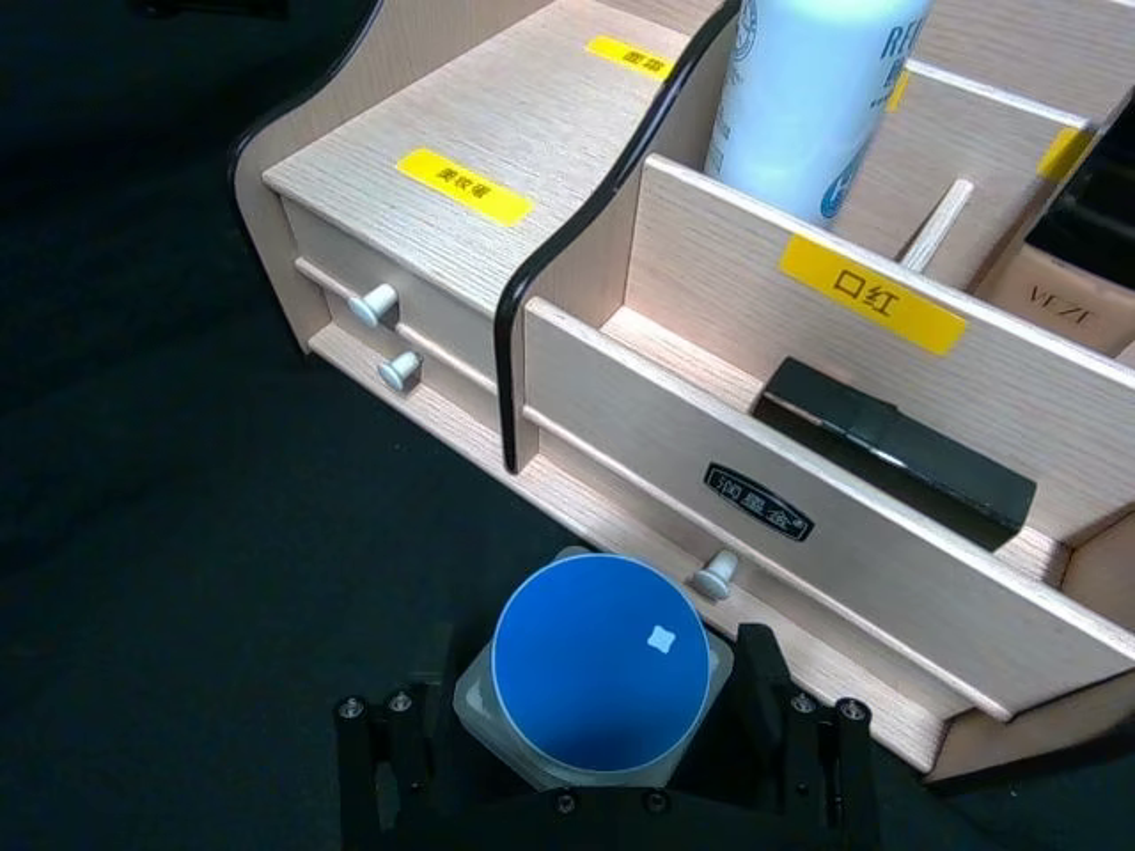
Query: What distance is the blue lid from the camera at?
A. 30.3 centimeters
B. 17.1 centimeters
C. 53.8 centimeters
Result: B. 17.1 centimeters
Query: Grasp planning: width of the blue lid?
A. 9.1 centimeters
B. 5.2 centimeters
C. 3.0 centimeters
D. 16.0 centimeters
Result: B. 5.2 centimeters
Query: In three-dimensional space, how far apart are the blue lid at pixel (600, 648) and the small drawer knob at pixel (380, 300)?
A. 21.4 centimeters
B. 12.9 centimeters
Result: B. 12.9 centimeters
